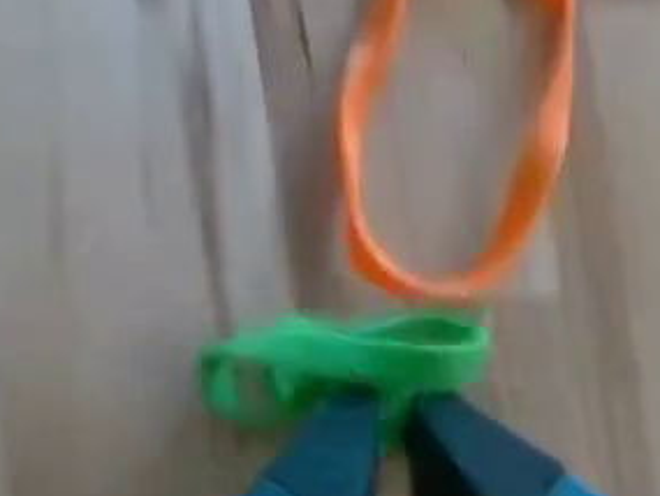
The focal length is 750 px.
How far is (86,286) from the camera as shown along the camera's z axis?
0.361ft

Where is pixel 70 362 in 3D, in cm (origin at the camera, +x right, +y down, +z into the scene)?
(-3.8, 1.7, 10.7)

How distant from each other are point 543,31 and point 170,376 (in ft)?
0.280

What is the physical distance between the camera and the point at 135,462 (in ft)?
0.348

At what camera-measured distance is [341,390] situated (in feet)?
0.321

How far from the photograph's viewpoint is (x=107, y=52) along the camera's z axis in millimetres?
118

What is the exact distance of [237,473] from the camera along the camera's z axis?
108 millimetres

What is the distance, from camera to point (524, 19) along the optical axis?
0.431 feet

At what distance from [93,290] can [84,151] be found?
0.021m

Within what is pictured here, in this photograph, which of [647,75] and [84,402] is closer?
[84,402]

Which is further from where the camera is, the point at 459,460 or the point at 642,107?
the point at 642,107

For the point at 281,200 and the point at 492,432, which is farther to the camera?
the point at 281,200

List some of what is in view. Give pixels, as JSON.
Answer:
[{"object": "orange band", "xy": [459, 96]}]

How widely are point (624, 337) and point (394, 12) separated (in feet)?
0.215

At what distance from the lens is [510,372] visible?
0.386 ft

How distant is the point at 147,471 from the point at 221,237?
36 mm

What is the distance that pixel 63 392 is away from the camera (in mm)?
106

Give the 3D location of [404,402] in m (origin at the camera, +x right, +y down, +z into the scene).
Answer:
(0.010, 0.021, 0.102)
